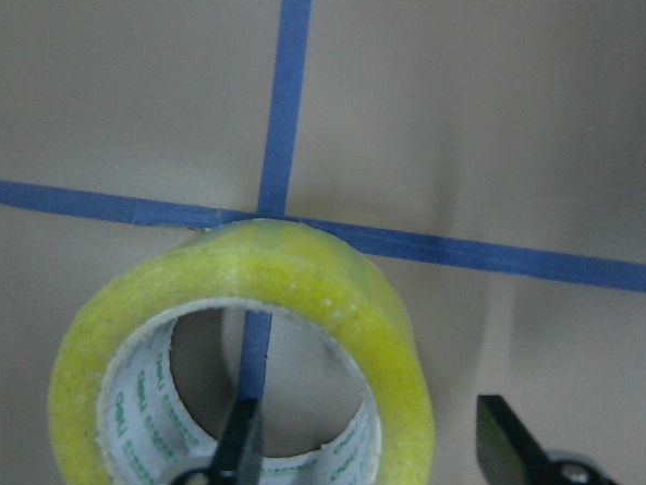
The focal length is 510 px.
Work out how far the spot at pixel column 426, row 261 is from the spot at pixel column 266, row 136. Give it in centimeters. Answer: About 7.2 cm.
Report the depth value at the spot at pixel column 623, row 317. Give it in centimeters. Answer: 17.6 cm or so.
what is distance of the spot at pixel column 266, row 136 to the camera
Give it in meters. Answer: Close to 0.178 m.
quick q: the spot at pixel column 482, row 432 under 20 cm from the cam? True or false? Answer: true
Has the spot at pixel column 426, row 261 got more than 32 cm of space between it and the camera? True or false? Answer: false
